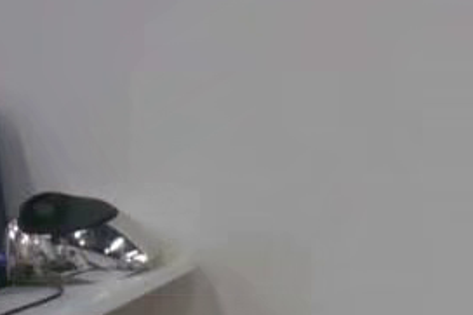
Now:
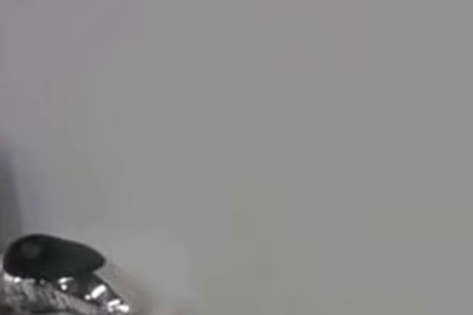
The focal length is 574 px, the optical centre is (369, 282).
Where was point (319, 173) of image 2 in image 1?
[325, 99]
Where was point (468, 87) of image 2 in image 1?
out of view
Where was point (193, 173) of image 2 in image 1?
[197, 114]
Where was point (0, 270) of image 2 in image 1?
[16, 233]
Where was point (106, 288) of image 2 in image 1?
[124, 239]
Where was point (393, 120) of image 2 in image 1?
[398, 35]
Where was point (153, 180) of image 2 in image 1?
[158, 126]
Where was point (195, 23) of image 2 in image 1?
out of view
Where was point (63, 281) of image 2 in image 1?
[78, 235]
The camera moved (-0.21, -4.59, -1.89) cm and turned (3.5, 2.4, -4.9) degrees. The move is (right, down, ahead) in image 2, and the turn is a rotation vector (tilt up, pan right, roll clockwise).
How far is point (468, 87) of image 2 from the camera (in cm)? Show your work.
Match in image 1: out of view, so can't triangulate
Depth by eye: about 68.0 cm
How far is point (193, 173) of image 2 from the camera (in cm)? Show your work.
Match in image 1: (197, 114)
Lens distortion: small
Corrected for the turn = (197, 114) rotated by (-3.5, -2.4, 4.9) degrees = (187, 135)
Disparity in y = 135 - 173 = -38 px
Pixels from centre = 135 - 282 = -147 px
Depth = (focal length * move down - pixels from centre * move ahead) / disparity = (574 * (-4.59) - (-147) * (-1.89)) / (-38) = (-2634.66 - 277.83) / (-38) = -2912.49 / (-38) = 76.6 cm
